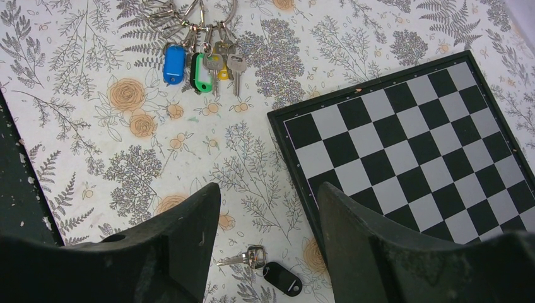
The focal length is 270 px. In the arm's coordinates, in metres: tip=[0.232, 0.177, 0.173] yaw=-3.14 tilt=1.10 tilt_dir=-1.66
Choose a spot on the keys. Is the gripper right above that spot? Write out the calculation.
Keys: pixel (254, 256)
Where the gripper would land: (245, 202)
Offset right in the picture ≈ 0.011 m
Offset up in the picture ≈ -0.059 m
Picture right, in the arm's axes = (cos(yaw), sin(yaw)) = (cos(-3.14), sin(-3.14)) = (-1.000, -0.002)
Picture up, in the arm's axes = (-sin(yaw), cos(yaw)) = (0.002, -1.000)
Move = offset right × picture right + offset up × picture up = 0.011 × (-1.000, -0.002) + (-0.059) × (0.002, -1.000) = (-0.011, 0.059) m
Target = tip + move = (0.232, 0.177) + (-0.011, 0.059) = (0.221, 0.236) m
Length of the move = √((-0.011)² + 0.059²) = 0.060 m
Lined up (within 0.02 m)? 0.060 ≥ 0.02, so no
